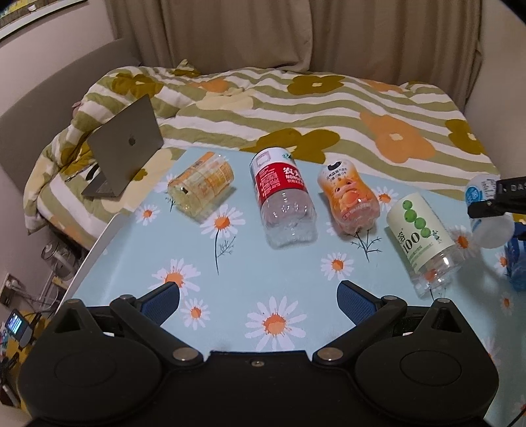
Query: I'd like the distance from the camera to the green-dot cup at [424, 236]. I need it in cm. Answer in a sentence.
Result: From where the picture was taken, the green-dot cup at [424, 236] is about 22.4 cm away.
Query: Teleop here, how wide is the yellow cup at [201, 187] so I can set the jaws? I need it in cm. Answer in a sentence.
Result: To grasp the yellow cup at [201, 187], the gripper must open about 5.5 cm.
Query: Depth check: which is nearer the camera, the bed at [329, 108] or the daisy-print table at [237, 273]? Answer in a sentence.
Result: Of the bed at [329, 108] and the daisy-print table at [237, 273], the camera is closer to the daisy-print table.
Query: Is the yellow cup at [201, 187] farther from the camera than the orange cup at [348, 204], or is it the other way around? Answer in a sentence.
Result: Between the yellow cup at [201, 187] and the orange cup at [348, 204], the greater distance from the camera belongs to the yellow cup.
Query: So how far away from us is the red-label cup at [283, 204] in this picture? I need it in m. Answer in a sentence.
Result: From the viewpoint of this photo, the red-label cup at [283, 204] is 0.276 m away.
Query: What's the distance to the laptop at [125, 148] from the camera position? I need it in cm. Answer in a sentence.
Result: Looking through the camera, the laptop at [125, 148] is about 62.9 cm away.
